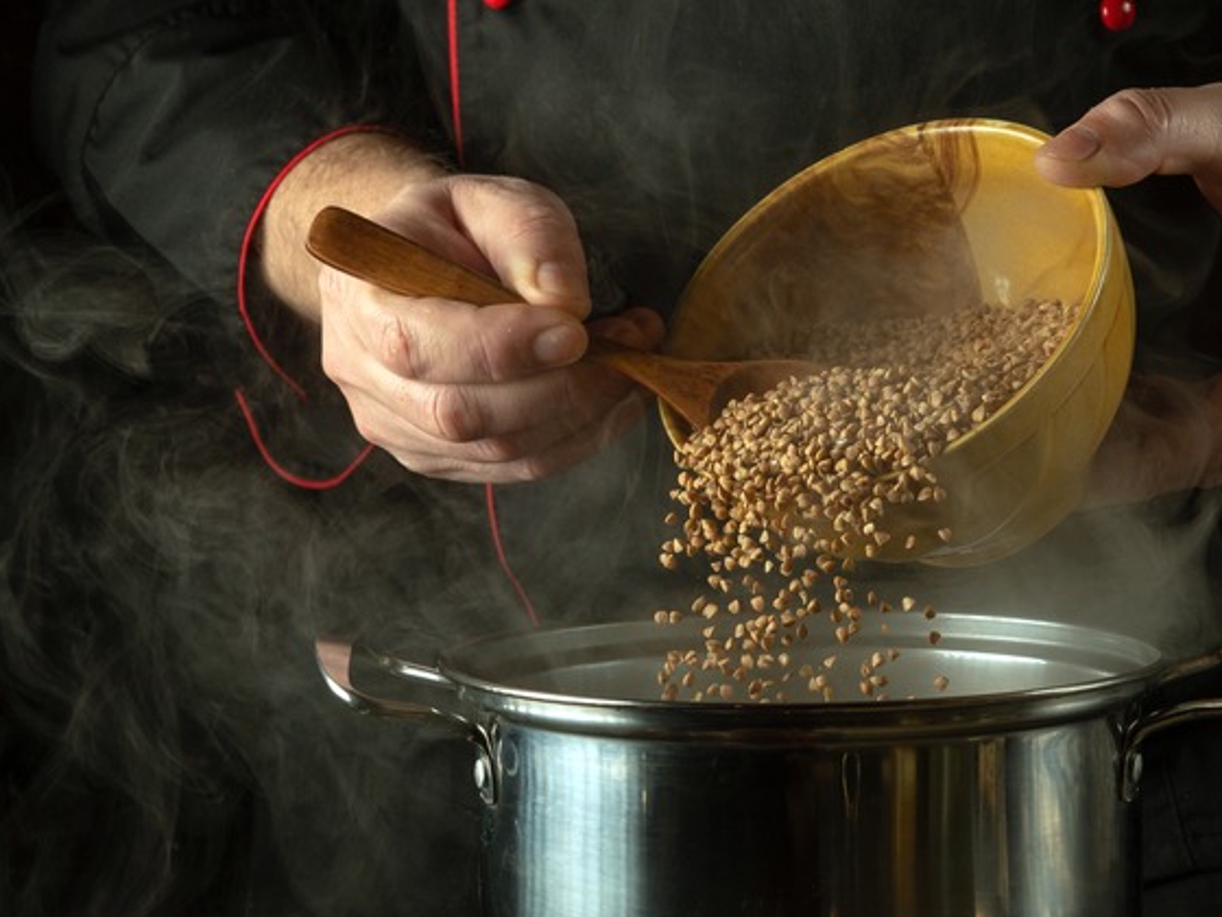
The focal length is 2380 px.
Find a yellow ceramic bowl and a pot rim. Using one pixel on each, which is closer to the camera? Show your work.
Yellow ceramic bowl: pixel (937, 265), depth ≈ 85.6 cm
Pot rim: pixel (821, 717), depth ≈ 67.3 cm
Compare the depths: 67.3 < 85.6
Closer: pot rim
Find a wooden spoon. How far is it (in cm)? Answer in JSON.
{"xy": [478, 289], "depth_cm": 82.1}
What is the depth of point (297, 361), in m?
0.97
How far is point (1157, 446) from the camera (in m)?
0.85
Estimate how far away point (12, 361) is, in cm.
125.4
